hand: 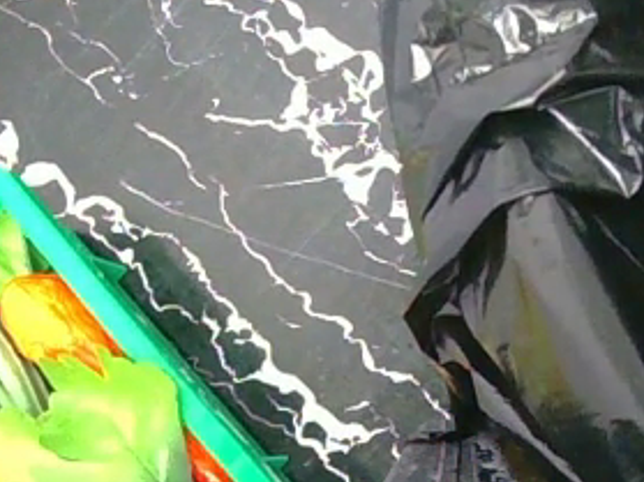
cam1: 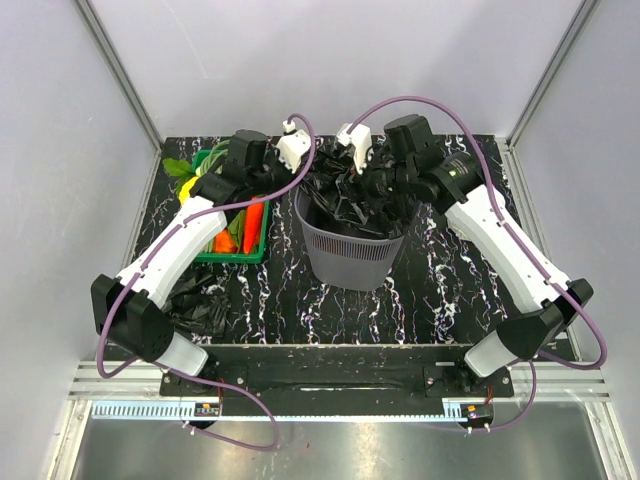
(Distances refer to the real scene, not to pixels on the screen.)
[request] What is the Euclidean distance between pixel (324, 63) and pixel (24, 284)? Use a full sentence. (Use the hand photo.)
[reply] A straight line from pixel (324, 63) to pixel (24, 284) would be 172 mm long.
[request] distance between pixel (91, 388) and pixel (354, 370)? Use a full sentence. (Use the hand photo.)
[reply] Pixel (91, 388) and pixel (354, 370) sit about 112 mm from each other.
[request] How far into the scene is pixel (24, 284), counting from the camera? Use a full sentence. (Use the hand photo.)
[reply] The camera sees pixel (24, 284) at a depth of 421 mm.
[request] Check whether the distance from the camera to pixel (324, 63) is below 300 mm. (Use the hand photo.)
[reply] No.
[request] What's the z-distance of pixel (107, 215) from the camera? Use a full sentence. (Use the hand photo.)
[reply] The picture puts pixel (107, 215) at a depth of 476 mm.
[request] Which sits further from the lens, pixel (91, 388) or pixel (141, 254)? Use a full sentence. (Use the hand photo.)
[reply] Comparing pixel (141, 254) with pixel (91, 388), the object at greater depth is pixel (141, 254).
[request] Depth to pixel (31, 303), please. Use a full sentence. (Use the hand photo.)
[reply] Pixel (31, 303) lies at roughly 415 mm from the camera.
